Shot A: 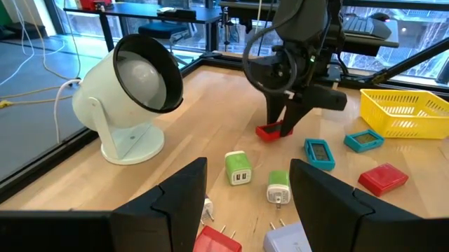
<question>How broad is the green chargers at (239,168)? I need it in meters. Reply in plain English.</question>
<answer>The green chargers at (239,168): about 0.036 m.</answer>
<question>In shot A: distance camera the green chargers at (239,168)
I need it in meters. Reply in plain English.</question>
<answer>Its depth is about 0.317 m.</answer>
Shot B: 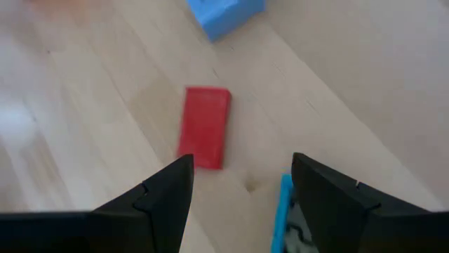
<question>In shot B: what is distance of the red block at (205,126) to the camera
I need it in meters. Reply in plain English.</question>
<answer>Approximately 0.171 m.</answer>
